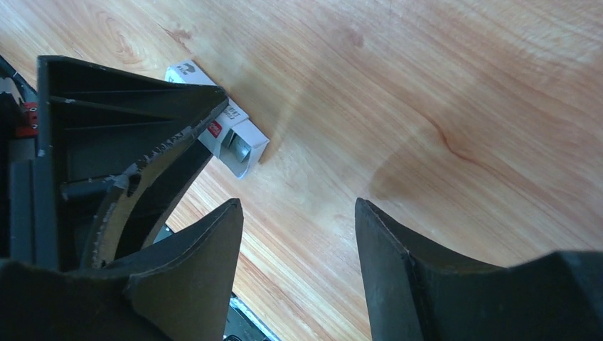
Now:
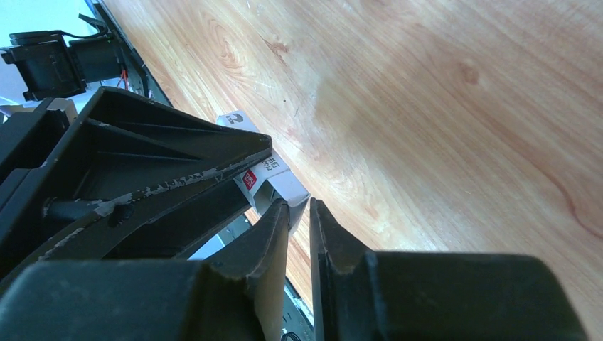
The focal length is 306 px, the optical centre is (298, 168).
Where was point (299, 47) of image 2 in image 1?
[201, 32]
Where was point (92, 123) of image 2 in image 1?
moved
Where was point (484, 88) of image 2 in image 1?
[368, 49]
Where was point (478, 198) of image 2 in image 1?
[378, 148]
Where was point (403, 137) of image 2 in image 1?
[310, 105]
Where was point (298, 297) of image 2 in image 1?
[234, 296]
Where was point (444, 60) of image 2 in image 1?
[334, 28]
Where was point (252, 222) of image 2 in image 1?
[175, 229]
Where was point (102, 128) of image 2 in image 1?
moved
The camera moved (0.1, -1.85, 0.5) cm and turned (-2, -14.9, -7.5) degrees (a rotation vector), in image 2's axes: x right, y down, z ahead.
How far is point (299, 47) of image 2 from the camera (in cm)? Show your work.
In image 1: (201, 32)
Lens distortion: small
Corrected for the turn = (201, 32) rotated by (2, 14.9, 7.5) degrees = (301, 18)
Parallax in y = 18 - 47 = -29 px
Pixels from centre = 18 - 168 = -150 px
Depth = (focal length * move down - pixels from centre * move ahead) / parallax = (306 * (-1.85) - (-150) * 0.5) / (-29) = (-566.1 - (-75)) / (-29) = -491.1 / (-29) = 16.9 cm
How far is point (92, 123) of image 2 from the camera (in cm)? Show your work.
In image 1: it moved, so can't triangulate
Depth by eye: about 11.9 cm
